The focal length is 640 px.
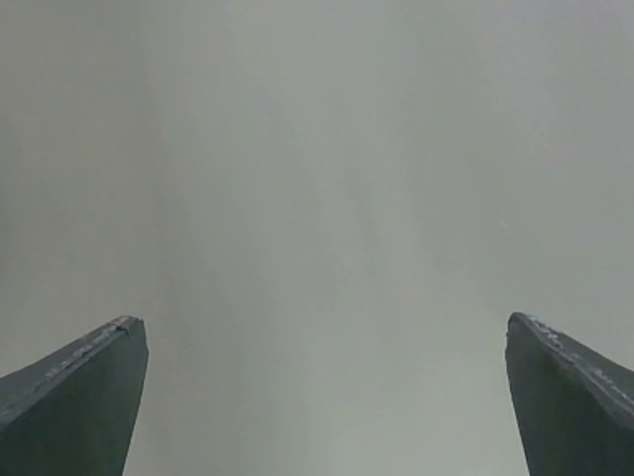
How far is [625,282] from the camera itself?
0.440m

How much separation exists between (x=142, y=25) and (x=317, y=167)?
0.177 m

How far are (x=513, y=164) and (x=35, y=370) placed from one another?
1.342 feet

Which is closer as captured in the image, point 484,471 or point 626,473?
point 626,473

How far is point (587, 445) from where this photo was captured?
0.332ft

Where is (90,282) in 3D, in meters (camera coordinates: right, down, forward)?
(-0.157, 0.031, 0.442)

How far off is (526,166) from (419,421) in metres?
0.197

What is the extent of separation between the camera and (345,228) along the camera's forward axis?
1.477 ft

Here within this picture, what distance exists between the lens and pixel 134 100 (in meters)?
0.475

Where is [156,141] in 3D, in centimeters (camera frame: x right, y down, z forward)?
(-11.7, -7.0, 46.7)

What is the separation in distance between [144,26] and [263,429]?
0.312m

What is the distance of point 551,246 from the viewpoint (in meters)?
0.446

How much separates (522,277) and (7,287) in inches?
14.07

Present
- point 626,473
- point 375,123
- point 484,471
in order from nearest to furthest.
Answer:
point 626,473 → point 484,471 → point 375,123

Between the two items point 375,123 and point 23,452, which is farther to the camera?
point 375,123

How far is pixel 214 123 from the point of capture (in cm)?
47.0

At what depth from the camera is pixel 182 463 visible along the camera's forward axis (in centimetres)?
41.3

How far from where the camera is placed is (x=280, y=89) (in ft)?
1.563

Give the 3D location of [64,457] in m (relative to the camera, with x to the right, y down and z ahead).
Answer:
(-0.041, 0.036, 0.103)

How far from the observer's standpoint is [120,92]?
47.7 centimetres

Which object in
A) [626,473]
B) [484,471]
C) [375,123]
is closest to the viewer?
[626,473]

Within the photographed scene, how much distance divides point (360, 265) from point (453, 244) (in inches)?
2.64

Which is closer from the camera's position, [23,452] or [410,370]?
[23,452]
